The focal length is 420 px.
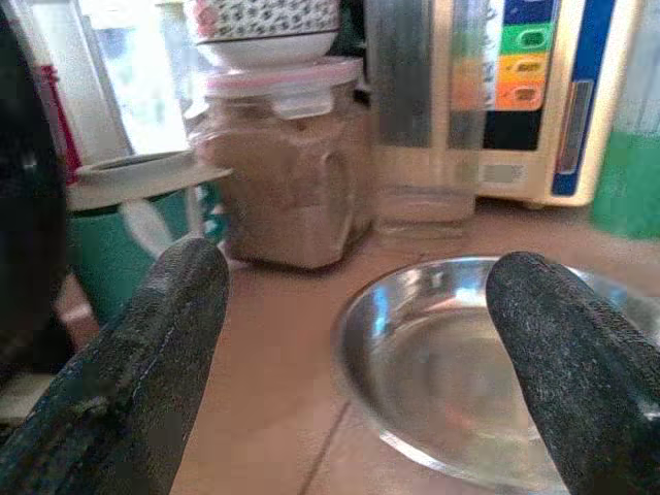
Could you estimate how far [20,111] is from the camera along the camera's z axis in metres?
0.12

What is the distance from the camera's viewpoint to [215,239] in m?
0.29

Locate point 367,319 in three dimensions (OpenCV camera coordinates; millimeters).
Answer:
(19, 41, 237)

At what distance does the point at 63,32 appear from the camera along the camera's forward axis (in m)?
0.47

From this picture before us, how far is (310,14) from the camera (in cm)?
25.0

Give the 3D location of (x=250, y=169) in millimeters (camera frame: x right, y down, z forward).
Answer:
(-56, -53, 278)

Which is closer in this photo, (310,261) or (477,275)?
(477,275)

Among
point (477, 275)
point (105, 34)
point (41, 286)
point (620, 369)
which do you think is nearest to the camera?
point (620, 369)

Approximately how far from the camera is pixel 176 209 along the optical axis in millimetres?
226

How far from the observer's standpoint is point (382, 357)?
22.9cm

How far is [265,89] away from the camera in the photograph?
0.26 meters

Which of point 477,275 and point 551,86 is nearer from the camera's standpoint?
point 477,275

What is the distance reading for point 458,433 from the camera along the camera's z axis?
190 millimetres

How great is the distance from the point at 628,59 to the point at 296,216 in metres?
0.25

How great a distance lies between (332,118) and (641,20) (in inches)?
8.41

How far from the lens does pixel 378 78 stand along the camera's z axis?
28.9 cm

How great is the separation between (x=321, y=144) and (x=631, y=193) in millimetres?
240

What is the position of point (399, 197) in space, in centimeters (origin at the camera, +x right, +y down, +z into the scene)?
(5.4, -4.1, 33.9)

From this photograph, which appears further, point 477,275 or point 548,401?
point 477,275

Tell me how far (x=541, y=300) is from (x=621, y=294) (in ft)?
0.66

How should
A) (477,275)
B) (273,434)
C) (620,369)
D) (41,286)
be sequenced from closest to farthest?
(620,369)
(41,286)
(273,434)
(477,275)

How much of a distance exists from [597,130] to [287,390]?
0.947 feet

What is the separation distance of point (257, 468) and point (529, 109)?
0.31m
